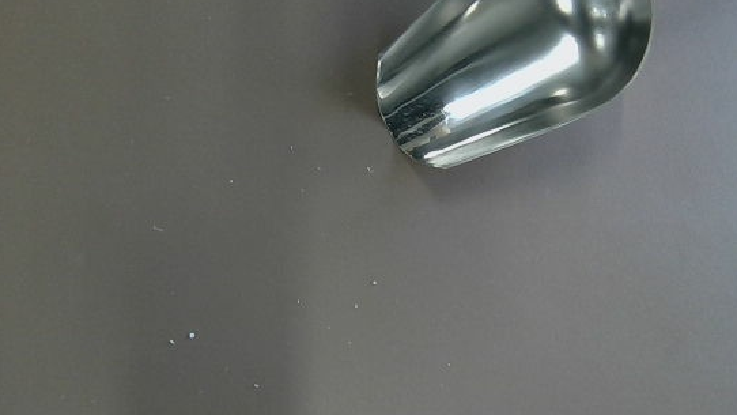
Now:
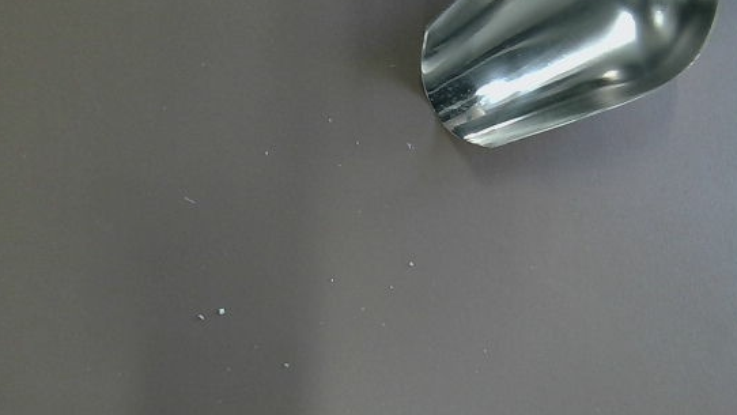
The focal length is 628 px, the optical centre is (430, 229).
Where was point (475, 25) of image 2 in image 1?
[426, 52]
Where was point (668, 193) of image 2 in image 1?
[619, 206]
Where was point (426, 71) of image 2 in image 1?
[382, 96]
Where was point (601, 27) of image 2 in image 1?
[547, 50]
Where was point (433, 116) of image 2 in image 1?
[390, 140]
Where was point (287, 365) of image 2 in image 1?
[257, 385]
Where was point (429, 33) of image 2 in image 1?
[383, 60]
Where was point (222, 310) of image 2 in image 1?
[192, 335]
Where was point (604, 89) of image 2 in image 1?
[553, 107]
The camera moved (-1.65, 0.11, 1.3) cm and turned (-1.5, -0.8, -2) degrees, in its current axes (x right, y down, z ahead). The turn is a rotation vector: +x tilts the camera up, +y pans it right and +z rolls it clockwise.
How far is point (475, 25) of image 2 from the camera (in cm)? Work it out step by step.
Same point in image 1: (426, 52)
Lens distortion: small
Without the rotation = (426, 52) rotated by (1.5, 0.8, 2) degrees = (441, 34)
Shift in x = 441 - 475 = -34 px
Pixels from centre = 441 - 430 = 11 px
Depth = (focal length * move right - pixels from centre * move ahead) / shift = (628 * (-1.65) - 11 * 1.3) / (-34) = (-1036.2 - 14.3) / (-34) = -1050.5 / (-34) = 30.9 cm
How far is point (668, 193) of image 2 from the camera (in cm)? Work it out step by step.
Same point in image 1: (619, 206)
Lens distortion: small
Without the rotation = (619, 206) rotated by (1.5, 0.8, 2) degrees = (630, 196)
Shift in x = 630 - 668 = -38 px
Pixels from centre = 630 - 430 = 200 px
Depth = (focal length * move right - pixels from centre * move ahead) / shift = (628 * (-1.65) - 200 * 1.3) / (-38) = (-1036.2 - 260) / (-38) = -1296.2 / (-38) = 34.1 cm
